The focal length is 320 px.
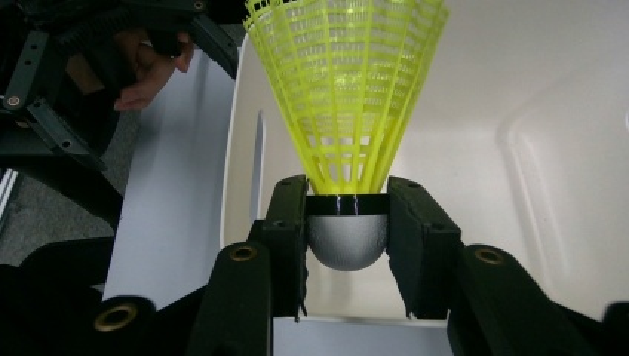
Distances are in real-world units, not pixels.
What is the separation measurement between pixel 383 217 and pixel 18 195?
56.65 inches

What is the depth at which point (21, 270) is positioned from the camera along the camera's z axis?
1.221ft

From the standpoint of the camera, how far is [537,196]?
28.7 centimetres

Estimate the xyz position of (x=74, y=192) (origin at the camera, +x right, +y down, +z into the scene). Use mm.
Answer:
(-300, 18, 401)

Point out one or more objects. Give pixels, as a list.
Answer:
- shuttlecock (349, 89)

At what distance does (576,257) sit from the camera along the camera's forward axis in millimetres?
253

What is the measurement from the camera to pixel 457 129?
0.315m

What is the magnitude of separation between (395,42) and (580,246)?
0.268 meters

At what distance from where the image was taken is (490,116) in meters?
0.306

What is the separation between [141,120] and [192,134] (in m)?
0.061

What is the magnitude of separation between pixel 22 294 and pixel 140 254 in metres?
0.159

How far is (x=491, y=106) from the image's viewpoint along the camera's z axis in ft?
0.973

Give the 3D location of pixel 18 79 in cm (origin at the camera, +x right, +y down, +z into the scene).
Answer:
(-15.0, -5.0, 16.2)

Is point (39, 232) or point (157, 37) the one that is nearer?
point (157, 37)

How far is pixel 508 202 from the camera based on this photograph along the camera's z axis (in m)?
0.289

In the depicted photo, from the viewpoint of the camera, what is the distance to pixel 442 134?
31.6cm

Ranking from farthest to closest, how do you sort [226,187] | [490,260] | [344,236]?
[226,187], [344,236], [490,260]

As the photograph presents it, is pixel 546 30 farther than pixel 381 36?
Yes
